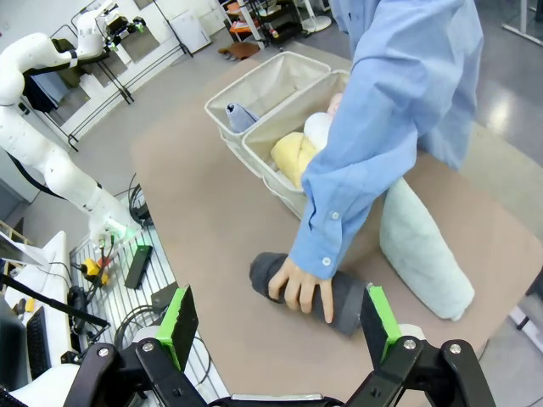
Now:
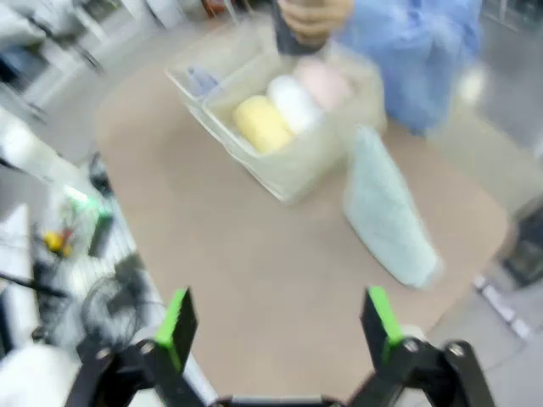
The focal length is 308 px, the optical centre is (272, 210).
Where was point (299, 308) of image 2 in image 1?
[335, 343]
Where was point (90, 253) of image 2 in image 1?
[126, 283]
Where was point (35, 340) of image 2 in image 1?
[63, 363]
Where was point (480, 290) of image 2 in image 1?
[520, 326]
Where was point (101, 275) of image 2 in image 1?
[136, 305]
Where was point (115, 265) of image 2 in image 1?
[152, 297]
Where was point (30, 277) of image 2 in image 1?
[64, 302]
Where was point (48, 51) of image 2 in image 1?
[88, 84]
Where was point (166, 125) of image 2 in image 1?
[206, 161]
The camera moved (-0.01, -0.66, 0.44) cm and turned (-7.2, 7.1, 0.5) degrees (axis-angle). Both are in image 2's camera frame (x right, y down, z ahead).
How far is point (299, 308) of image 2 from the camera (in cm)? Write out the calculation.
Same point in image 1: (335, 343)
Lens distortion: too large to triangulate
Estimated depth ≈ 48.9 cm
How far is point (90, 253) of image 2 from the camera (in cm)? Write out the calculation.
Same point in image 1: (126, 283)
Lens distortion: too large to triangulate
Estimated depth ≈ 83.3 cm
